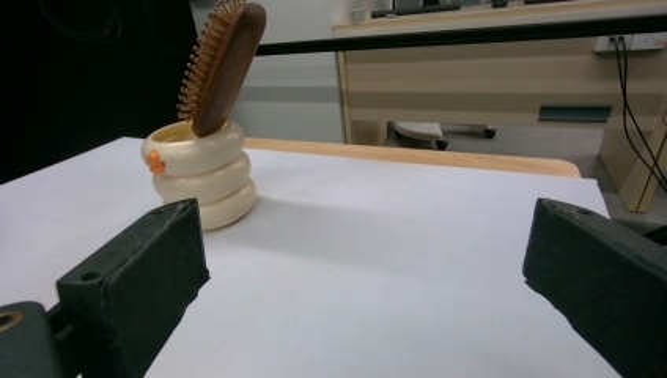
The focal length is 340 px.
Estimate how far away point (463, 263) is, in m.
0.274
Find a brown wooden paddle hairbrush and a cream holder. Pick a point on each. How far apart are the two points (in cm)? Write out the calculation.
Brown wooden paddle hairbrush: pixel (228, 43), depth ≈ 27.2 cm
Cream holder: pixel (200, 166), depth ≈ 32.5 cm
Difference across the image ≈ 10.4 cm
Depth difference = 32.5 - 27.2 = 5.3 cm
Total distance = sqrt(difference across the image^2 + depth difference^2) = sqrt(10.4^2 + 5.3^2) = 11.7 cm
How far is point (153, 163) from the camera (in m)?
0.312
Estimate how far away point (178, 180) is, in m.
0.326
